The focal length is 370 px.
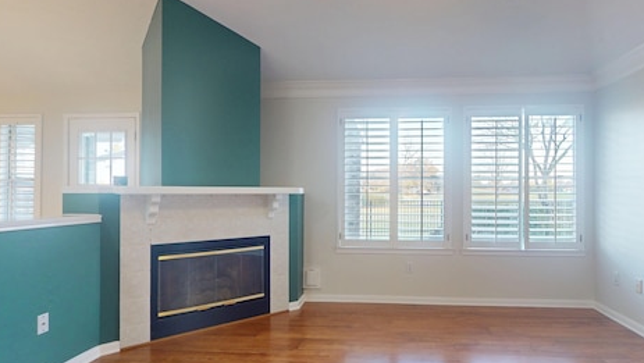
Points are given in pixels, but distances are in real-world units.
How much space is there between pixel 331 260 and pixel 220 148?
1.74 m

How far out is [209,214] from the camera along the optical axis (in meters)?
3.51

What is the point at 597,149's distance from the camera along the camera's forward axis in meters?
3.60

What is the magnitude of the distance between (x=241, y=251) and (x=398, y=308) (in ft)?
5.67

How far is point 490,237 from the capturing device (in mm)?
3878

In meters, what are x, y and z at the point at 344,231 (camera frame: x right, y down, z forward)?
(0.27, 0.57, 4.26)

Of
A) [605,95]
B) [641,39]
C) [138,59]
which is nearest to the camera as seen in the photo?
[641,39]

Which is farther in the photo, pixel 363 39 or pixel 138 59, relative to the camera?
pixel 138 59

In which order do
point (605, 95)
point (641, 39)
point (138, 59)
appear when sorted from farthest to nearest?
1. point (138, 59)
2. point (605, 95)
3. point (641, 39)

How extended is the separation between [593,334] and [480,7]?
2914 mm

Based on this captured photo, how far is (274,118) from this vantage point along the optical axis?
4457 mm

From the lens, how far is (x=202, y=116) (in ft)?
11.4

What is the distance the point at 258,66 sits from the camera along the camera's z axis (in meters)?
3.86

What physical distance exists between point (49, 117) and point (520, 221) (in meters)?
5.59

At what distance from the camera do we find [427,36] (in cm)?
333

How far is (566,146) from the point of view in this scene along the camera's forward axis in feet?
12.2

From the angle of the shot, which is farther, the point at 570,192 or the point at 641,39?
the point at 570,192

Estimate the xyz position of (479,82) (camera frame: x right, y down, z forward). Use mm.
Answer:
(1709, -1068, 3905)

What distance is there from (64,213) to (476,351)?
10.9 feet

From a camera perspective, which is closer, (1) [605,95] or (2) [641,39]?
(2) [641,39]

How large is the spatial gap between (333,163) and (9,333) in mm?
2937

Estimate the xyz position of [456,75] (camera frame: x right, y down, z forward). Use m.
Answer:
(1.45, -1.13, 3.88)

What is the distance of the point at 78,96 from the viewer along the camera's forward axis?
4.84 m
